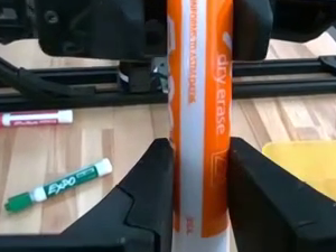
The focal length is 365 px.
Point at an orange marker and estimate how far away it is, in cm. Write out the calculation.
Location: (198, 65)
Edge pixels: (168, 95), (232, 95)
Apparent size = 232 - 168 = 64 px
Actual size: about 1.7 cm
Depth = focal length * actual size / apparent size = 365 * 1.7 / 64 = 9.7 cm
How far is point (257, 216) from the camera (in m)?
0.080
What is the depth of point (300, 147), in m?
0.430
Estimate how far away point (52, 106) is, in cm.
53.3
